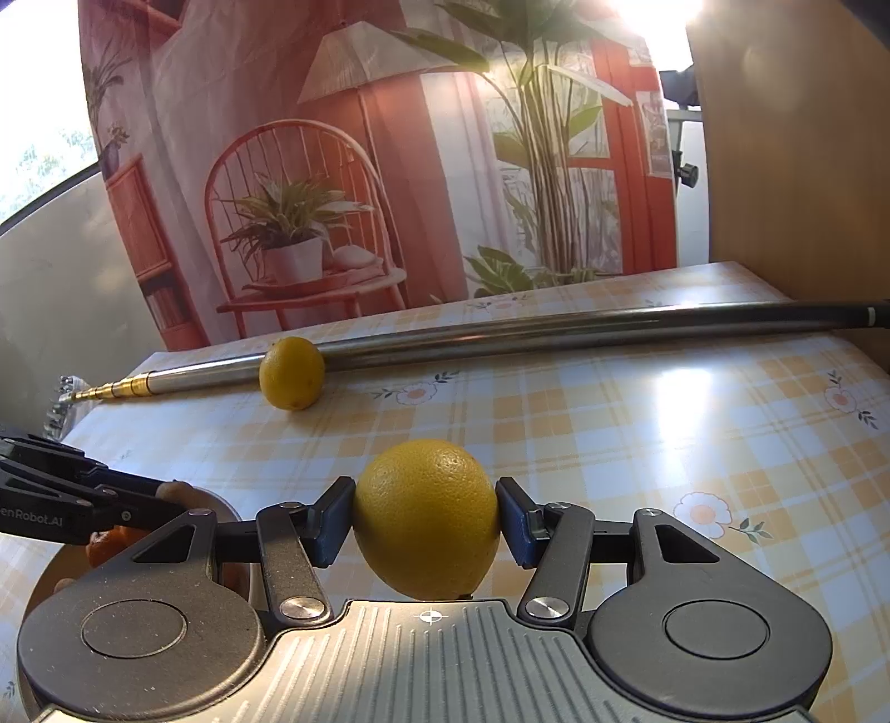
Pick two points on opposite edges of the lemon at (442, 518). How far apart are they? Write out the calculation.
Real size ≈ 4.4 cm
Edges: (353, 522), (498, 517)
Size in the image = √((498 − 353)² + (522 − 517)²) = 145 px
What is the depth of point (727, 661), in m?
0.036
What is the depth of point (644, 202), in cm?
56.4
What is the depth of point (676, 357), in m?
0.271
